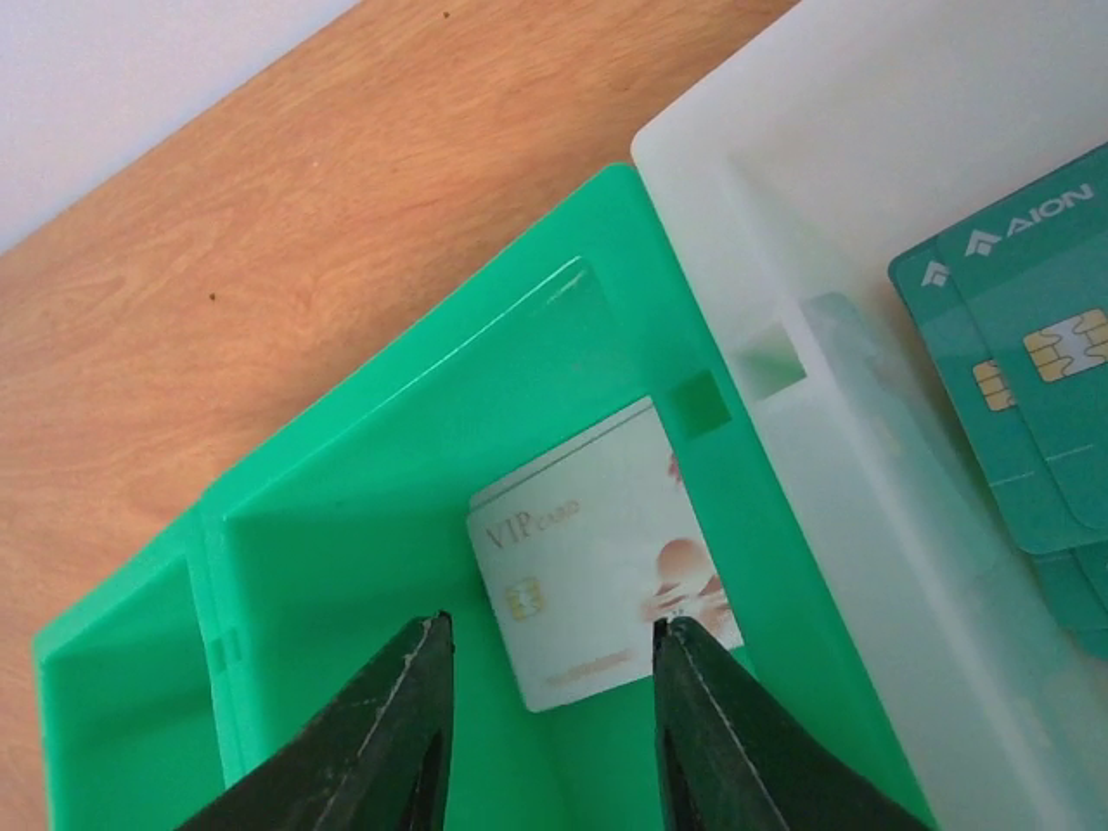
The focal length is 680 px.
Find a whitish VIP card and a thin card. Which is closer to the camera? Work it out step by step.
Whitish VIP card: at (591, 549), depth ≈ 16.5 cm
Thin card: at (1029, 258), depth ≈ 10.9 cm
Compare the depths: 10.9 < 16.5
Answer: thin card
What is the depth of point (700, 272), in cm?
8.0
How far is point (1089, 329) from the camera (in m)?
0.104
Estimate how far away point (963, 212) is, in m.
0.117
